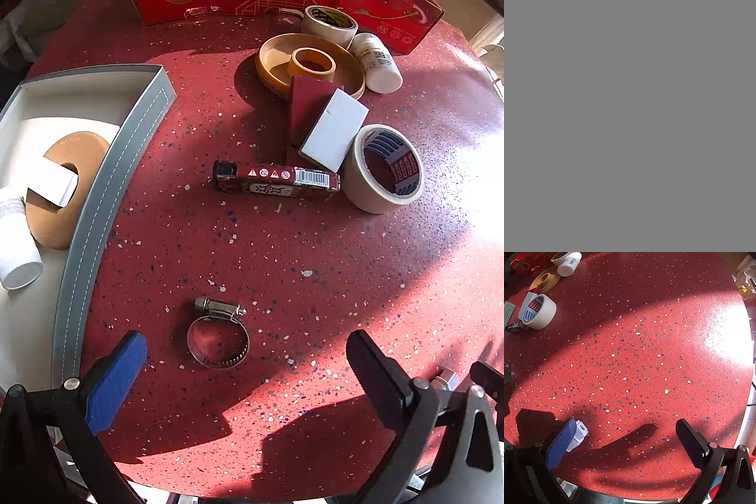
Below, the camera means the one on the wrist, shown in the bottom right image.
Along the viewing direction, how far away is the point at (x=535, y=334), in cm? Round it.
~13 cm
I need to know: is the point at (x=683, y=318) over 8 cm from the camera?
yes
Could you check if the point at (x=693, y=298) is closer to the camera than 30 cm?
yes
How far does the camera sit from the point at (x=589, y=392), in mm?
~128 mm
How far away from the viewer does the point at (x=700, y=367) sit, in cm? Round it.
~12 cm
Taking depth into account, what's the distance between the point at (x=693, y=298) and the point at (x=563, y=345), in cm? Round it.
~19 cm
